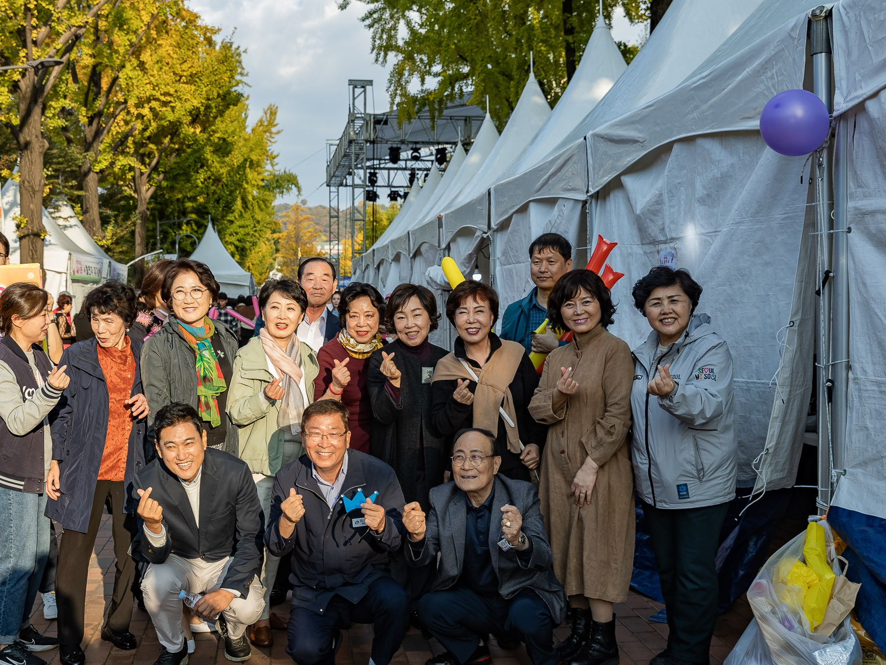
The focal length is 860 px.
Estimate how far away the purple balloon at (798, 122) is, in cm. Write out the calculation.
Edge pixels: (759, 123), (829, 123)
Physical size ≈ 28.2 cm
Size in the image = 829 - 759 = 70 px
Distance = focal length × physical size / size in the image = 860 × 28.2 / 70 = 346.5 cm
